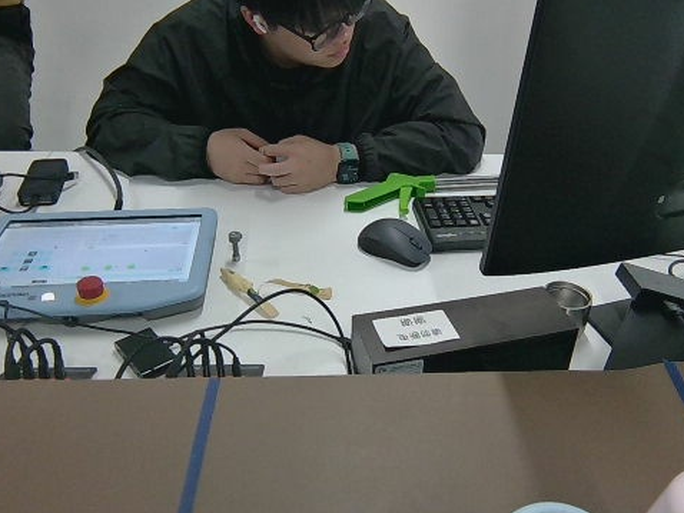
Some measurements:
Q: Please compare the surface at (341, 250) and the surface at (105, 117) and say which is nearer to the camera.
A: The surface at (341, 250)
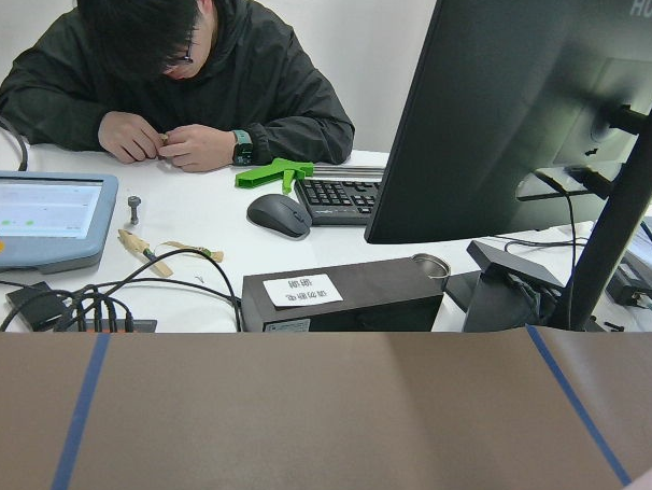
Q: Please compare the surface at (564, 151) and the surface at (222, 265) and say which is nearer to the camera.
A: The surface at (564, 151)
